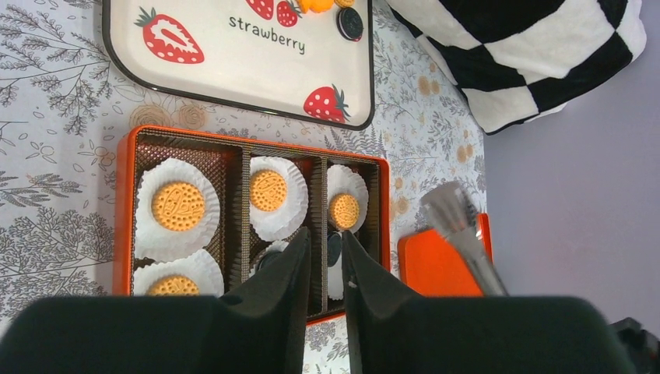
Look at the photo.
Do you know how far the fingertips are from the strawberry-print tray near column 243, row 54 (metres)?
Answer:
About 0.317 m from the strawberry-print tray near column 243, row 54.
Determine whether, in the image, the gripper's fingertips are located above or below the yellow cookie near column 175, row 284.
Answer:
The gripper's fingertips appear above the yellow cookie near column 175, row 284 in the image.
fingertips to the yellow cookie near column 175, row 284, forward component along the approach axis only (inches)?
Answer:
Still 2.1 in.
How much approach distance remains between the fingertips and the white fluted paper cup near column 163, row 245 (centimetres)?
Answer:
About 8.3 cm.
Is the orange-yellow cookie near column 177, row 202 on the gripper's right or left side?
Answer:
Left for the orange-yellow cookie near column 177, row 202.
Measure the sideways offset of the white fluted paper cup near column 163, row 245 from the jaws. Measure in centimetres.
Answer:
15.8 cm left, approximately.
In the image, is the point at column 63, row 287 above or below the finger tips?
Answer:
The point at column 63, row 287 appears below the finger tips in the image.
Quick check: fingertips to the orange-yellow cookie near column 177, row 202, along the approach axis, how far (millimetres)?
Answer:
117 mm in the pointing direction.
